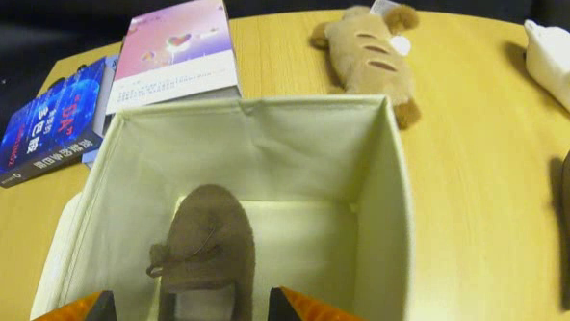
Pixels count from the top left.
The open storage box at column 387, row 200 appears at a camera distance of 7.9 inches.
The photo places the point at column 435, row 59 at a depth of 17.9 inches.
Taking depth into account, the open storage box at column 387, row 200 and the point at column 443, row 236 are 6.3 inches apart.
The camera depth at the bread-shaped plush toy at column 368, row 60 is 14.3 inches.
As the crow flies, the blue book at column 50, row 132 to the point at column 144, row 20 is 10.0 inches.
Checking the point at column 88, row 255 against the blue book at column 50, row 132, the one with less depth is the point at column 88, row 255.
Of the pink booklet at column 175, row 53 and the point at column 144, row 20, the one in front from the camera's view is the pink booklet at column 175, row 53.
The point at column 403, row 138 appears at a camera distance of 14.8 inches.
